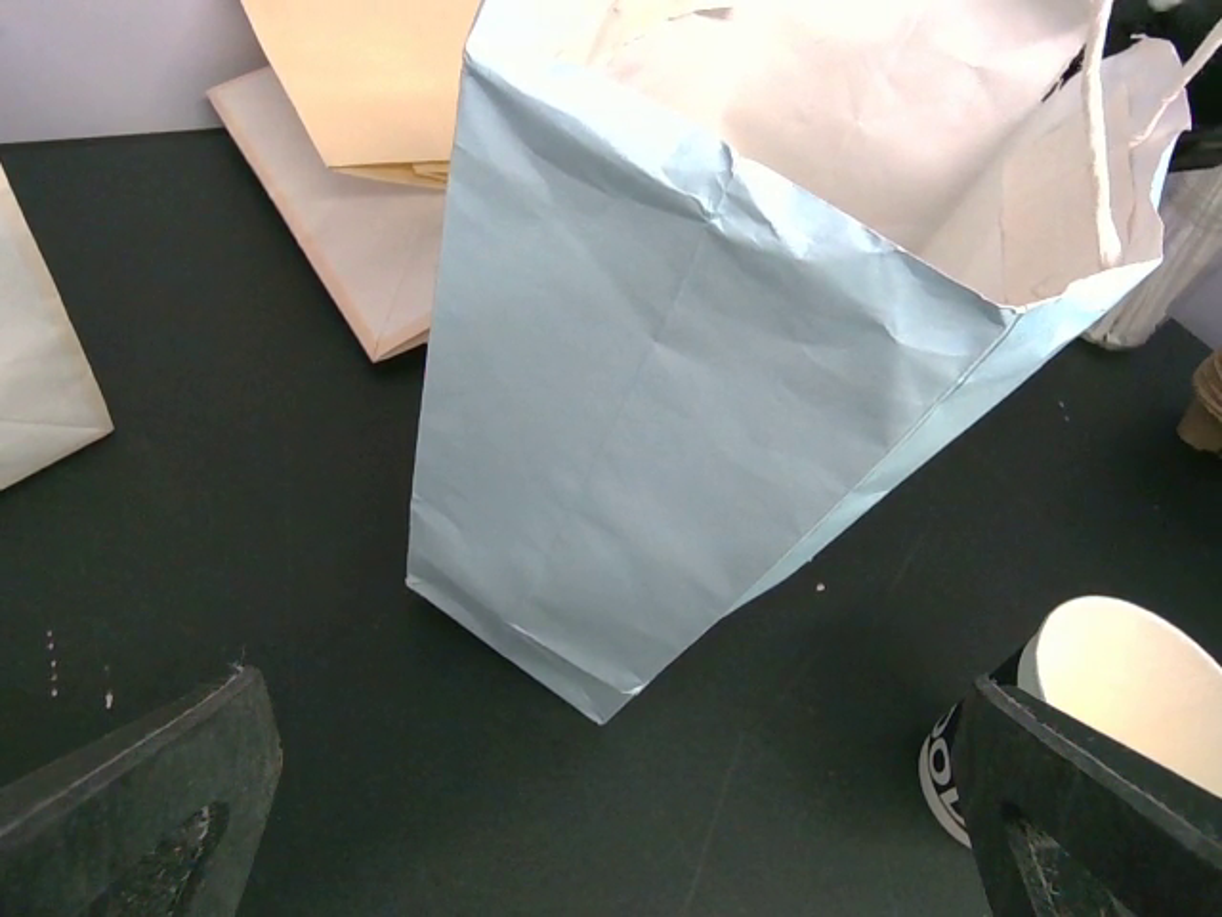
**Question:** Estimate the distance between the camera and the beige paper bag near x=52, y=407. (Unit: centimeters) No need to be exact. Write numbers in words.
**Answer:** thirty-three centimetres

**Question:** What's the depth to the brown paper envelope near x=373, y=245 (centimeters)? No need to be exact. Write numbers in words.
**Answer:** forty-six centimetres

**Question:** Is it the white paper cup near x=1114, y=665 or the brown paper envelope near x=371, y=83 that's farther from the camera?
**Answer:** the brown paper envelope

